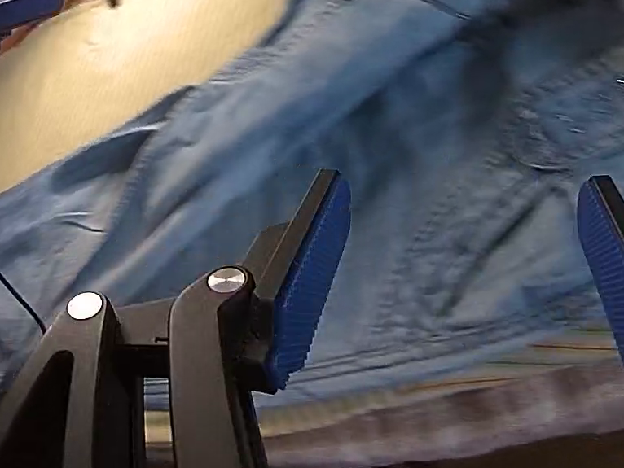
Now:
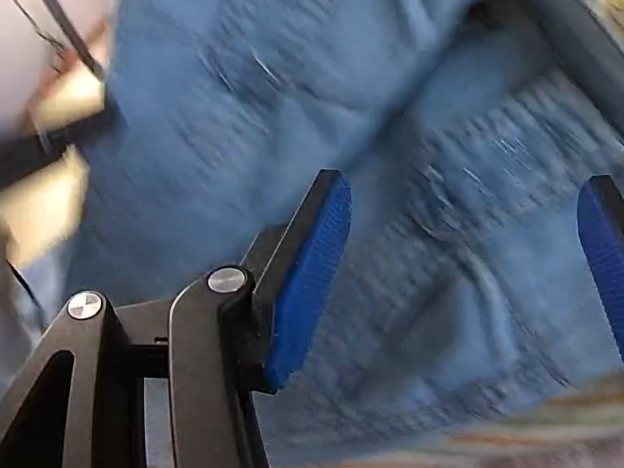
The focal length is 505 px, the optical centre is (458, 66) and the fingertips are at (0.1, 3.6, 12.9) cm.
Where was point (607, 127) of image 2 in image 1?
out of view
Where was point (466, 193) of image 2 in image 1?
[559, 132]
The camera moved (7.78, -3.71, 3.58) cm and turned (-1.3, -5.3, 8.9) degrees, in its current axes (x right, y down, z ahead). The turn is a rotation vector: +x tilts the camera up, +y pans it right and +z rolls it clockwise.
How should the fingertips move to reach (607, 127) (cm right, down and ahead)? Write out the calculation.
Match in image 1: out of view, so can't triangulate
Depth ≈ 21.2 cm
Right of the camera ≈ 6.5 cm
Down from the camera ≈ 2.6 cm
From the fingertips = (right, down, depth) - fingertips = (6.5, 2.6, 21.2) - (0.1, 3.6, 12.9) = (6.4, -1.0, 8.3) cm
If I closed now, would that point be between the fingertips? no
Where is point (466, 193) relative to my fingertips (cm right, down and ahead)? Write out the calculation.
Match in image 1: (559, 132)
Lens distortion: small
Corrected for the turn = (559, 132) rotated by (1.3, 5.3, -8.9) degrees = (617, 101)
Shift in x = 617 - 466 = 151 px
Pixels from centre = 617 - 458 = 159 px
Depth = (focal length * move right - pixels from centre * move ahead) / shift = (505 * 7.78 - 159 * 3.58) / 151 = (3928.9 - 569.22) / 151 = 3359.68 / 151 = 22.2 cm
Right of the camera = (x - centre x) * depth / focal length = (466 - 458) * 22.2 / 505 = 0.4 cm
Down from the camera = (y - centre y) * depth / focal length = (193 - 66) * 22.2 / 505 = 5.6 cm
From the fingertips = (right, down, depth) - fingertips = (0.4, 5.6, 22.2) - (0.1, 3.6, 12.9) = (0.3, 2.0, 9.3) cm
If I closed now, would that point be between the fingertips? no
